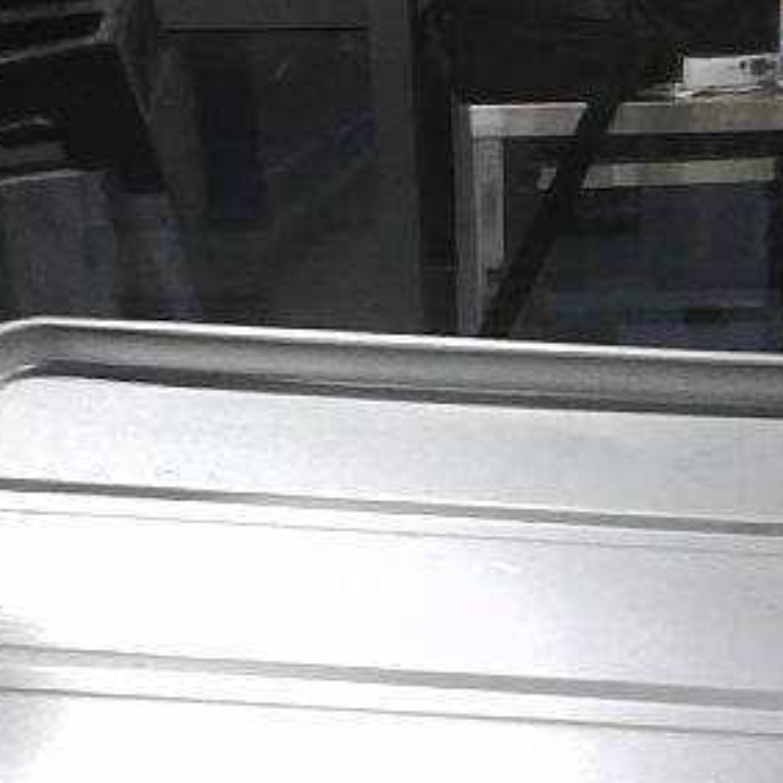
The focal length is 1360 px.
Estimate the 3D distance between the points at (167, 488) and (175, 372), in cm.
4.2
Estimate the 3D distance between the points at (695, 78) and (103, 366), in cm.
165.6
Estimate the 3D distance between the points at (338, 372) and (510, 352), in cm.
3.6
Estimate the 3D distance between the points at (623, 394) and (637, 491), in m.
0.034
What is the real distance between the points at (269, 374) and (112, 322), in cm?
3.4
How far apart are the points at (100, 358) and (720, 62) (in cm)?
168.7
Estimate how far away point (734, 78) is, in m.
1.819
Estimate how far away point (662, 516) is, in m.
0.254
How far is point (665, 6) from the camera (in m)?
1.800
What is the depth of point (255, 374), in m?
0.285
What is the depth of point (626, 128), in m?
1.736
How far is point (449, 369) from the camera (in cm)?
28.5
